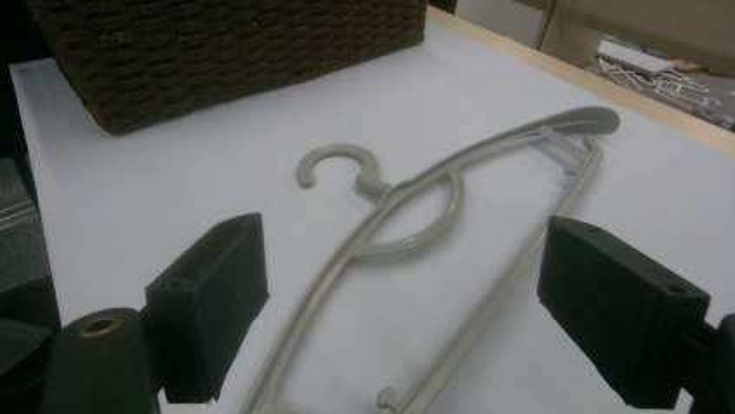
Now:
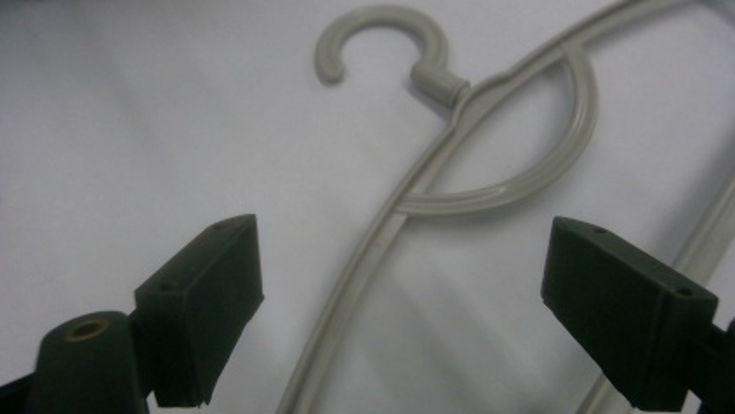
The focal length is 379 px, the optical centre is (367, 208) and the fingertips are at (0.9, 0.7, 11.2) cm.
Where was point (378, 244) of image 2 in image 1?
[332, 270]
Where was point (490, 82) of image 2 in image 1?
[403, 184]
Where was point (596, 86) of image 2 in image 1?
[465, 187]
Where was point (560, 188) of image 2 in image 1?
[445, 243]
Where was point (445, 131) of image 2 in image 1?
[375, 209]
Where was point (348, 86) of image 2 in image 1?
[316, 189]
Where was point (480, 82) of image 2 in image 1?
[397, 183]
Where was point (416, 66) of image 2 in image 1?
[359, 176]
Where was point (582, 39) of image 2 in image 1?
[458, 163]
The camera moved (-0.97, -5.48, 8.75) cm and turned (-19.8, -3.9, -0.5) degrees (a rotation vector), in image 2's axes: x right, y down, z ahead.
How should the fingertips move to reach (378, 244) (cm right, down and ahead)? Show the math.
In image 1: (332, 270)
Lens distortion: small
With the camera's turn undone = (332, 270) rotated by (19.8, 3.9, 0.5) degrees = (358, 137)
Shift in y = 137 - 244 = -107 px
Pixels from centre = 137 - 208 = -71 px
Depth = (focal length * move down - pixels from centre * move ahead) / shift = (379 * (-5.48) - (-71) * 8.75) / (-107) = (-2076.92 - (-621.25)) / (-107) = -1455.67 / (-107) = 13.6 cm
Right of the camera = (x - centre x) * depth / focal length = (378 - 367) * 13.6 / 379 = 0.4 cm
Down from the camera = (y - centre y) * depth / focal length = (244 - 208) * 13.6 / 379 = 1.3 cm
Offset = (right, down, depth) - fingertips = (0.4, 1.3, 13.6) - (0.9, 0.7, 11.2) = (-0.5, 0.6, 2.4) cm
Is that point where the fingertips would close? no
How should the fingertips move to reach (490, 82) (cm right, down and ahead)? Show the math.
In image 1: (403, 184)
Lens distortion: small
With the camera's turn undone = (403, 184) rotated by (19.8, 3.9, 0.5) degrees = (435, 43)
Shift in x = 435 - 490 = -55 px
Pixels from centre = 435 - 367 = 68 px
Depth = (focal length * move right - pixels from centre * move ahead) / shift = (379 * (-0.97) - 68 * 8.75) / (-55) = (-367.63 - 595) / (-55) = -962.63 / (-55) = 17.5 cm
Right of the camera = (x - centre x) * depth / focal length = (490 - 367) * 17.5 / 379 = 5.7 cm
Down from the camera = (y - centre y) * depth / focal length = (82 - 208) * 17.5 / 379 = -5.8 cm
Offset = (right, down, depth) - fingertips = (5.7, -5.8, 17.5) - (0.9, 0.7, 11.2) = (4.8, -6.5, 6.3) cm
Is that point where the fingertips would close? no
